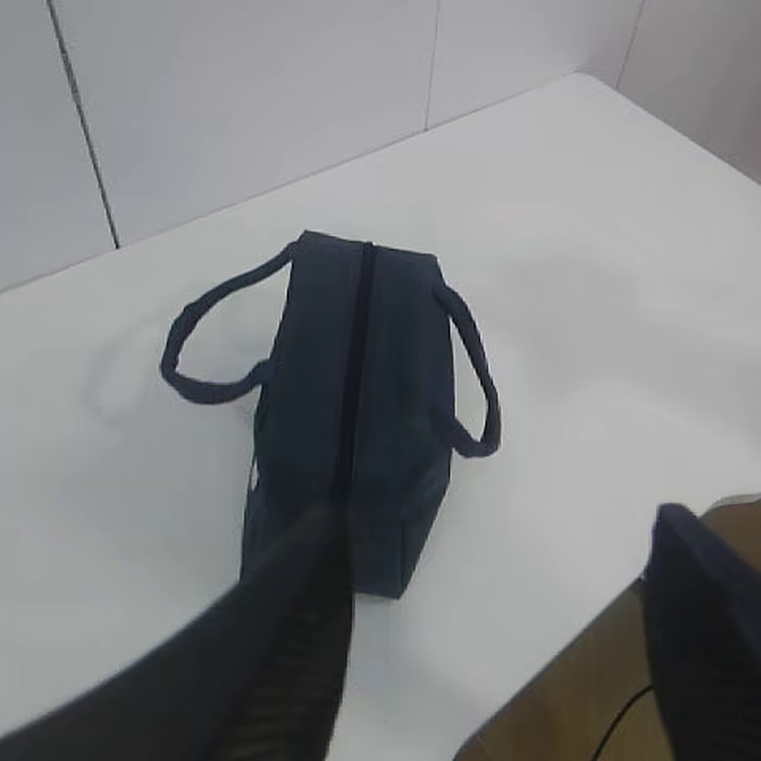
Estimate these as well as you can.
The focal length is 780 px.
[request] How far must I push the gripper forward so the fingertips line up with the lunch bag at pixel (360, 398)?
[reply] 13.6 in or so.
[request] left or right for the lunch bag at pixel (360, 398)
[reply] left
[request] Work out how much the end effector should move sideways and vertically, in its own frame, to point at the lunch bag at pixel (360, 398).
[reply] Go 3.3 in left and 4.9 in down.
